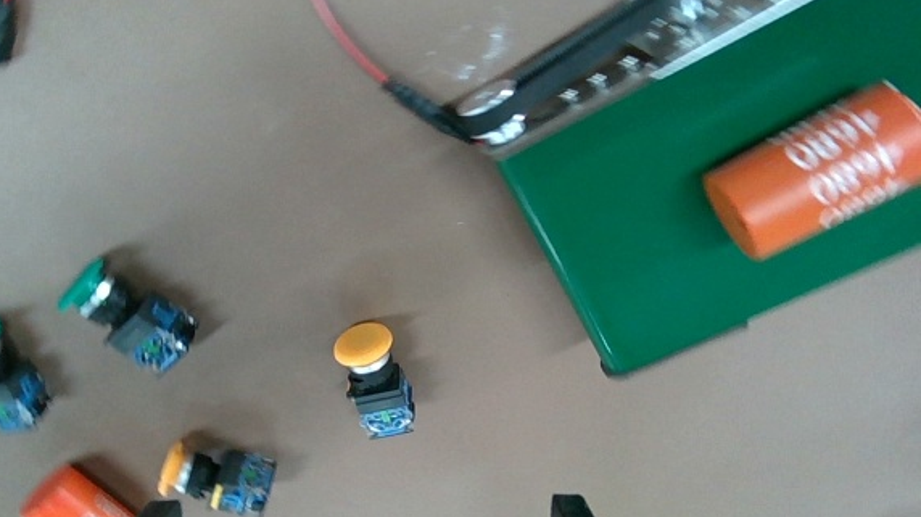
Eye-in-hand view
> To drag a cursor across this photo from the green-capped button seen at <78, 293> to the orange cylinder seen at <850, 157>, which way would you move the mouse, left or right?
right
> If someone pokes the left side of the green-capped button seen at <78, 293> from the camera's perspective, does it slide closer or farther with respect to the orange cylinder seen at <850, 157>?
closer
